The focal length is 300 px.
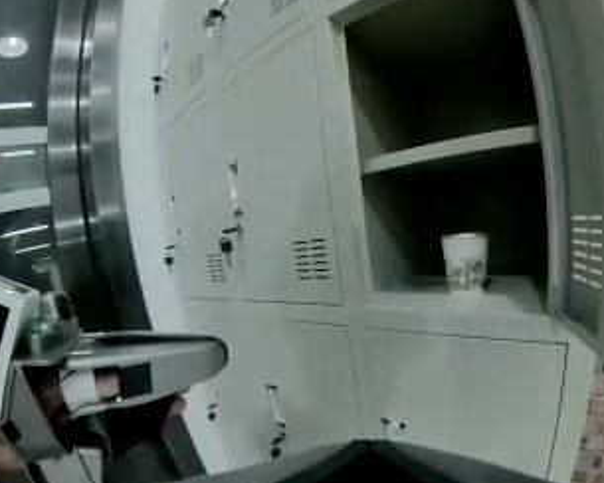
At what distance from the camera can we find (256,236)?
543 mm

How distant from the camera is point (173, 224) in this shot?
78.5 centimetres

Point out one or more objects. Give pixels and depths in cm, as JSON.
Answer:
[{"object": "cup", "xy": [464, 262], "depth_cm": 36.4}]

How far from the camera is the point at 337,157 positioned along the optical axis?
406 mm

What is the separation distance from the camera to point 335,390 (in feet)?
1.48

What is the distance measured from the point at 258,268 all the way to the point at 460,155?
37.8 cm

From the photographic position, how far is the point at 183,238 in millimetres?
753

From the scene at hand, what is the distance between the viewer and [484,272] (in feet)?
1.18

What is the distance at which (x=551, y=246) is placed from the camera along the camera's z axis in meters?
0.22

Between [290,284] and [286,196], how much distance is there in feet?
0.46

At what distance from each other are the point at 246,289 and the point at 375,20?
1.629ft

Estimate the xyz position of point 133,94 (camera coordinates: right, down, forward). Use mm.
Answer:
(-463, -402, 784)

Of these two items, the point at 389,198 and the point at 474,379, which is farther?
the point at 389,198

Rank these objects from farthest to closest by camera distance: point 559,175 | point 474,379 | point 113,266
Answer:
point 113,266, point 474,379, point 559,175

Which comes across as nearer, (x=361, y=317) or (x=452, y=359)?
(x=452, y=359)

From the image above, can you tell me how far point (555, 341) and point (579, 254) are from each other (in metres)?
0.10

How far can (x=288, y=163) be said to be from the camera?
0.47 meters

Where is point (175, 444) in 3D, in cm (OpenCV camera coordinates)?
(-39.5, 55.5, 74.3)
